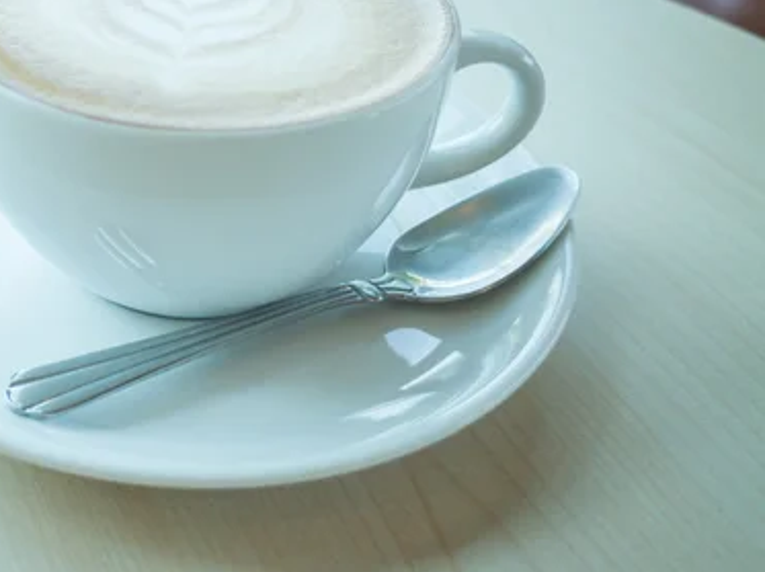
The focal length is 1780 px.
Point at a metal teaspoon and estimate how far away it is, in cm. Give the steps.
Location: (411, 275)
Endpoints: (13, 406), (575, 201)
Apparent size = sqrt((575 - 13)^2 + (406 - 201)^2) = 598 px
Physical size ≈ 12.2 cm
Depth = focal length * physical size / apparent size = 1780 * 12.2 / 598 = 36.3 cm
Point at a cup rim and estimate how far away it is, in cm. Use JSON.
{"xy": [199, 132], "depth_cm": 31.3}
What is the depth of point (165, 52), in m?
0.345
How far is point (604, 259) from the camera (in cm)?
38.9
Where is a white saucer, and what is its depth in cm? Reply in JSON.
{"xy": [193, 417], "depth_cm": 32.8}
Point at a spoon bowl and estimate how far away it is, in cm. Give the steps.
Location: (485, 236)
Endpoints: (403, 279), (579, 185)
Apparent size = sqrt((579 - 403)^2 + (279 - 185)^2) = 200 px
Physical size ≈ 4.2 cm
Depth = focal length * physical size / apparent size = 1780 * 4.2 / 200 = 37.4 cm
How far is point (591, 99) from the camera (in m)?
0.450
